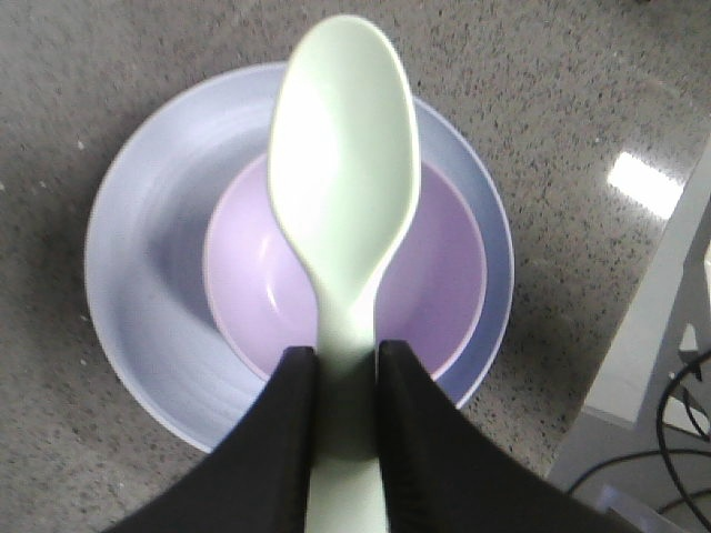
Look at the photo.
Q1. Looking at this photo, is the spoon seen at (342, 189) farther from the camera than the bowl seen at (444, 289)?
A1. nope

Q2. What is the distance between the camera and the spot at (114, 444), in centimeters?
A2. 26.4 cm

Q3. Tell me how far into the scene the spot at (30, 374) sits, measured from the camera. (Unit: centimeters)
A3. 26.7 cm

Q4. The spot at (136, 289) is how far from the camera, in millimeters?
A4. 262 mm

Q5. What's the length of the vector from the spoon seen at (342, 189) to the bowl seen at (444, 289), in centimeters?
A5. 15.6 cm

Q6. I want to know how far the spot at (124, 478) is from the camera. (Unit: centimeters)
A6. 26.1 cm

